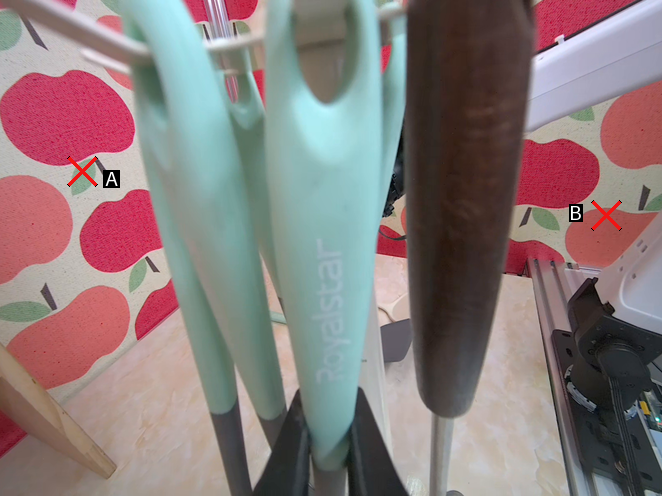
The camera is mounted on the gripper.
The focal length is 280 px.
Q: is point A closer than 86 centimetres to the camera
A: yes
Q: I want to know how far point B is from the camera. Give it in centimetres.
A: 53.6 centimetres
